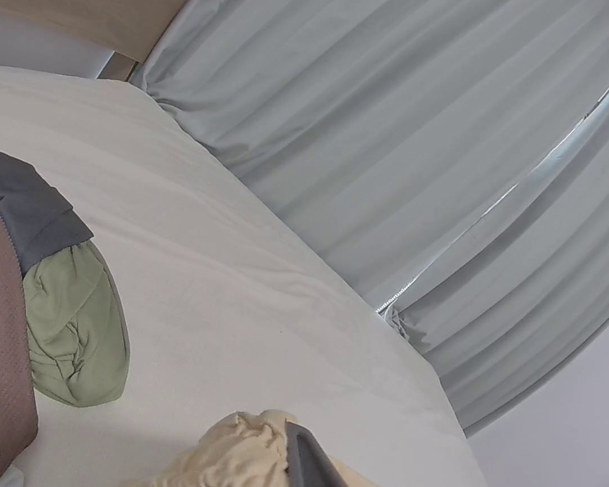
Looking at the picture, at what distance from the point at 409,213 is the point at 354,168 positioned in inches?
11.64

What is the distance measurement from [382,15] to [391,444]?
129.6 centimetres

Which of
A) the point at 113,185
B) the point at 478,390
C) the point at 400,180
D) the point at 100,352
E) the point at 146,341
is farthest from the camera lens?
the point at 478,390

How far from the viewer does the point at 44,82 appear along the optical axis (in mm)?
427

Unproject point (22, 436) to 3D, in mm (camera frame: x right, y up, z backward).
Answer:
(-168, -113, -103)

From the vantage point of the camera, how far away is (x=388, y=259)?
1.268 m

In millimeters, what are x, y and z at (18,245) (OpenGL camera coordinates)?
(-209, 4, -157)

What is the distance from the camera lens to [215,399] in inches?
10.67

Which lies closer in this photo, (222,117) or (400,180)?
(222,117)

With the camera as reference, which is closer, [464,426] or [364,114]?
[364,114]

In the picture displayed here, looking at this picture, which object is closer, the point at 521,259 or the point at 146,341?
the point at 146,341

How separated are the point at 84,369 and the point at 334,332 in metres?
0.598

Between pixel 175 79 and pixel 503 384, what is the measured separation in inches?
91.87

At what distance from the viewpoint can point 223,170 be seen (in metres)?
1.012

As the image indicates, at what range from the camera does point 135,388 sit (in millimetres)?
208

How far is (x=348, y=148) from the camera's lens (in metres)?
1.092

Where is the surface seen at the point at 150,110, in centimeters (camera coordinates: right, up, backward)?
(-48.7, 44.7, -84.0)

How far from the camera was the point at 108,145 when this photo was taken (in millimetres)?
469

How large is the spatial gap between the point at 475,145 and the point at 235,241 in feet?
3.406

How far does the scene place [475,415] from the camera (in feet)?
5.281

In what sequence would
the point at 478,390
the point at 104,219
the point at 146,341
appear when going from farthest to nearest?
the point at 478,390, the point at 104,219, the point at 146,341

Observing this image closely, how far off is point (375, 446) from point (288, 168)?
0.944 metres

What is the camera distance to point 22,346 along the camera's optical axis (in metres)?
0.127
